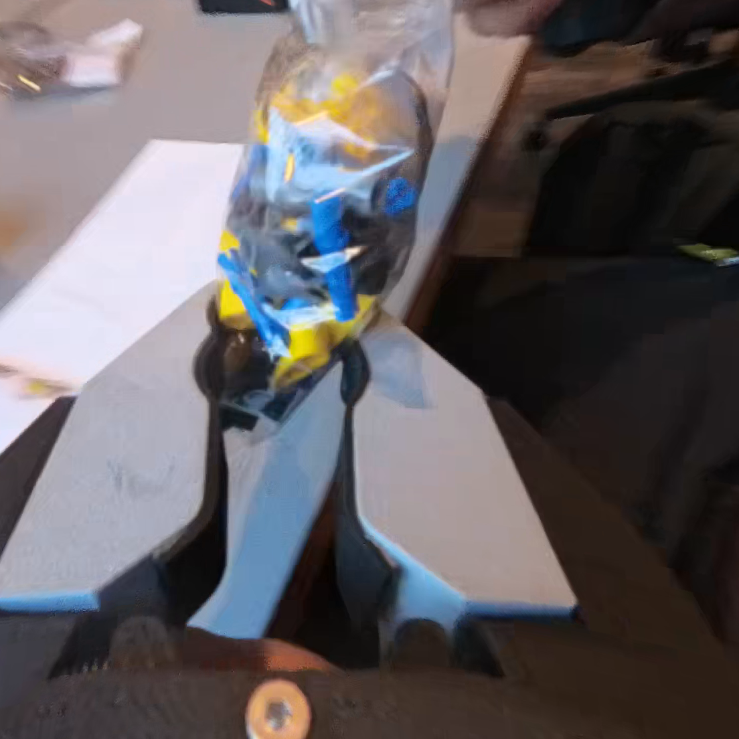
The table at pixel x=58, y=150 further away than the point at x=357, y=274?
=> yep
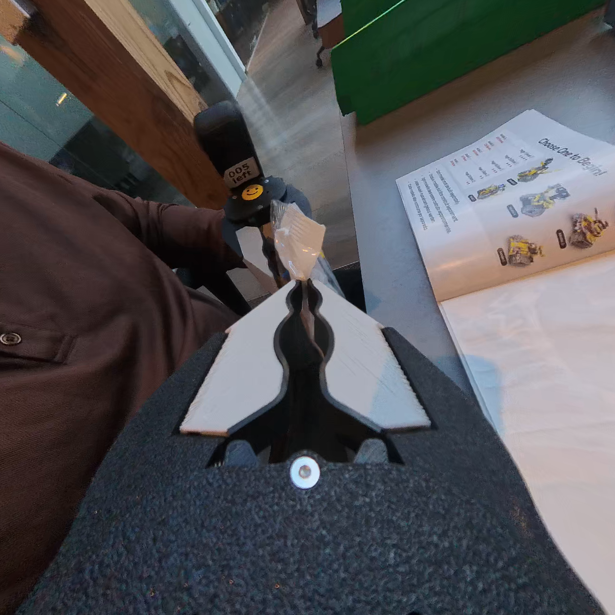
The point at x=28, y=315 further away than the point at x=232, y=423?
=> yep
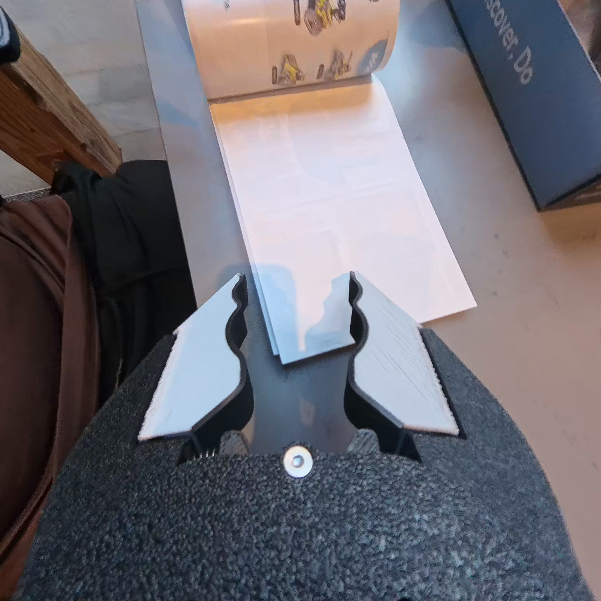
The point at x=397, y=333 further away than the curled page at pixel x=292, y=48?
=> nope
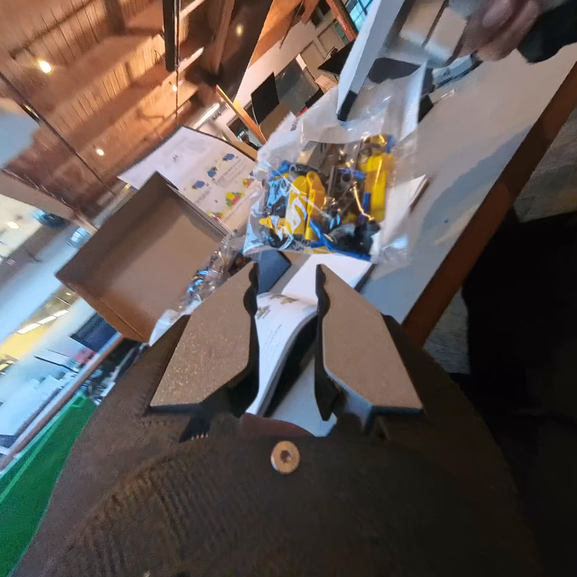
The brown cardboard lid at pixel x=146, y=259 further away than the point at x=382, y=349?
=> yep
